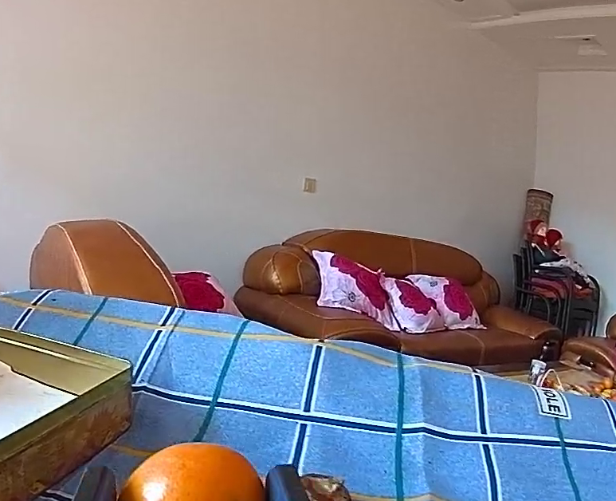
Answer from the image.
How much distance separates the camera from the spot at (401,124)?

Roughly 3.45 m

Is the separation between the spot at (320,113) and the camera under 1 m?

No

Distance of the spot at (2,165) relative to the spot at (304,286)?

Roughly 1.70 m

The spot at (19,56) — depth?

Roughly 2.10 m

